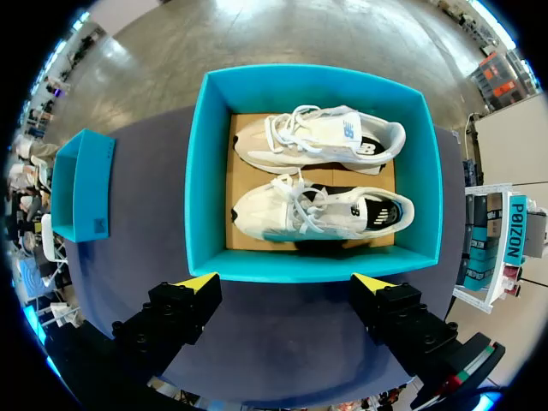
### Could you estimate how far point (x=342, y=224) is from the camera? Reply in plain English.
The distance between the lens and point (x=342, y=224) is 23.9 centimetres.

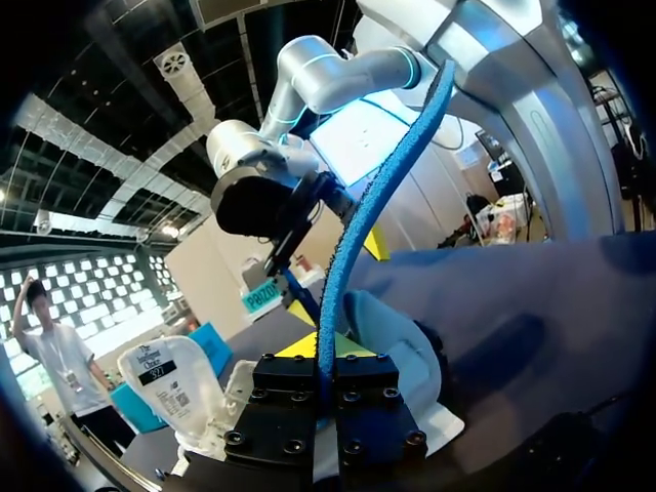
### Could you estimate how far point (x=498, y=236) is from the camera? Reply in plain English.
The distance between the lens and point (x=498, y=236) is 155.7 centimetres.

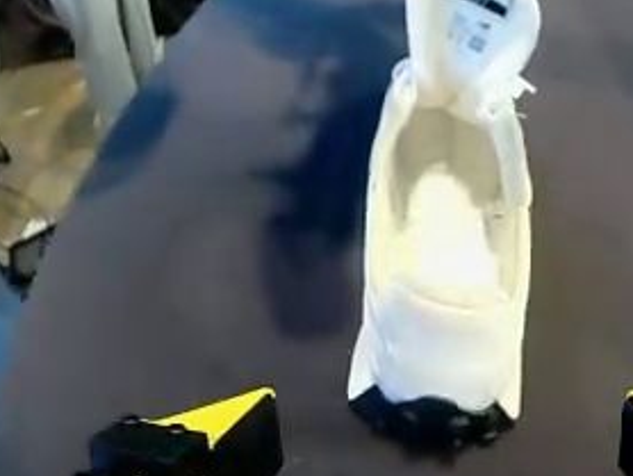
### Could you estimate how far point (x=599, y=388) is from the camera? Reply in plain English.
The distance between the lens and point (x=599, y=388) is 22.7 centimetres.

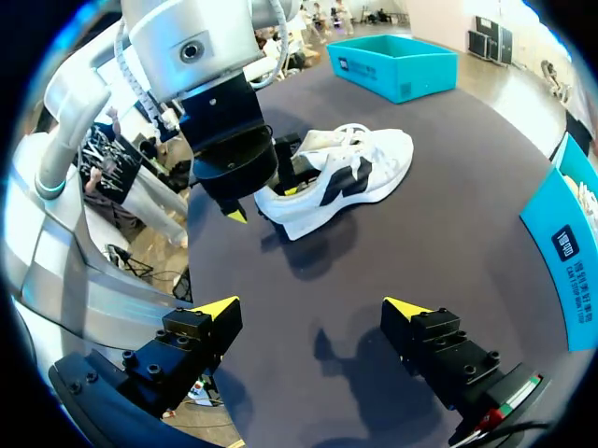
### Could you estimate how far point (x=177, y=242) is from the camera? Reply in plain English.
The distance between the lens and point (x=177, y=242) is 151.3 centimetres.

